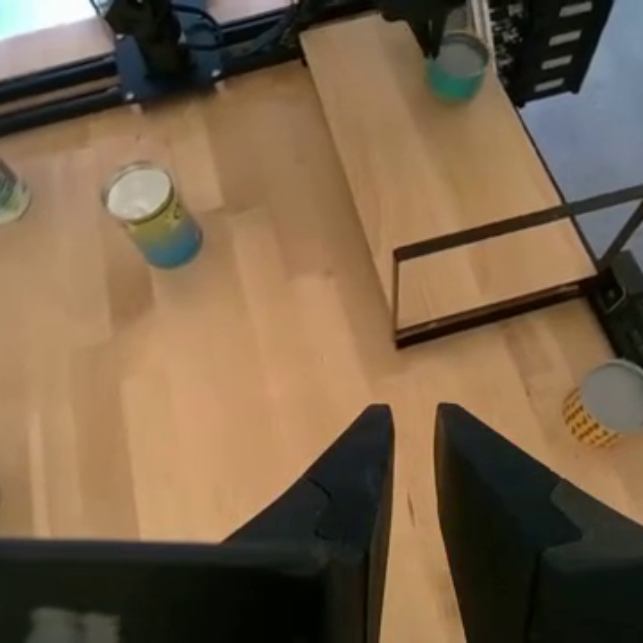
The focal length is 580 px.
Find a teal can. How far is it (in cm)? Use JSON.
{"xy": [454, 70], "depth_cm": 60.4}
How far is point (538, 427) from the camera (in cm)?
53.6
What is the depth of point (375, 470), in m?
0.076
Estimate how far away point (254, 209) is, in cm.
65.0
